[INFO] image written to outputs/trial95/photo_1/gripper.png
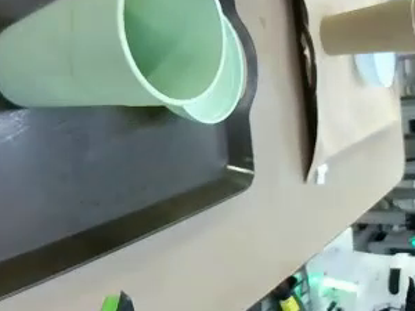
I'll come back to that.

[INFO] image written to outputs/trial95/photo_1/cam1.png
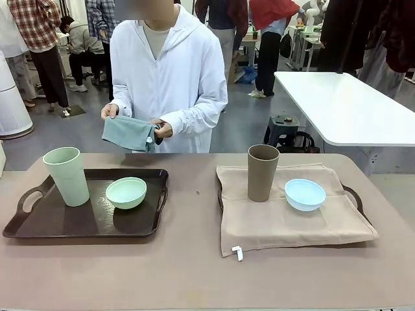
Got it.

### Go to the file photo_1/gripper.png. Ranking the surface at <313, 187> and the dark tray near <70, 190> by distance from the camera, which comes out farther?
It's the surface at <313, 187>.

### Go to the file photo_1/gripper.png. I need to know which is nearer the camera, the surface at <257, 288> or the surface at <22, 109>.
The surface at <22, 109> is closer.

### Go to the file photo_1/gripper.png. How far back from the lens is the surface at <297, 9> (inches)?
I'd say 28.6 inches.

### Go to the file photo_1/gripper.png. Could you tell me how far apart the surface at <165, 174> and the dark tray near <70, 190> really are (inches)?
Somewhere around 4.5 inches.

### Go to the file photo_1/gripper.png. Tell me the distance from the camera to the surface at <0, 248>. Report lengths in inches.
13.9 inches, roughly.

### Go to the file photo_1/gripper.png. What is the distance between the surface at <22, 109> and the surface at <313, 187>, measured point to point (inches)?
Close to 19.8 inches.

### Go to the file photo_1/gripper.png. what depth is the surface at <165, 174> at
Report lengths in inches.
It's roughly 19.5 inches from the lens.

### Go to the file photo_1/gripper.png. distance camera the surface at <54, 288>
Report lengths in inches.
Approximately 15.6 inches.

